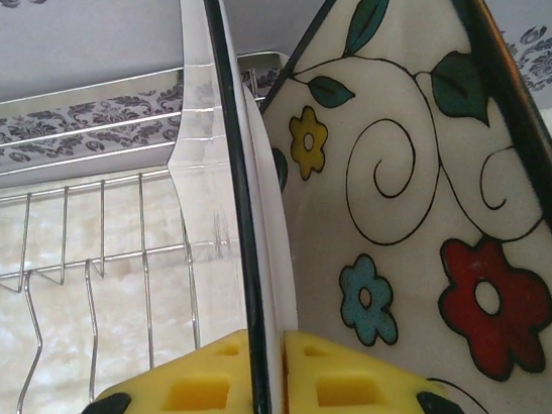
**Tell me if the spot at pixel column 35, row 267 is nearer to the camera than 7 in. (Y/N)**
N

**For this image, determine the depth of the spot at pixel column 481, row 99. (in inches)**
approximately 3.9 in

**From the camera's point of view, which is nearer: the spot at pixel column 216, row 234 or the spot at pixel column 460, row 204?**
the spot at pixel column 460, row 204

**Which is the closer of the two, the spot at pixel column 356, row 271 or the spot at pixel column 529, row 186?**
the spot at pixel column 529, row 186

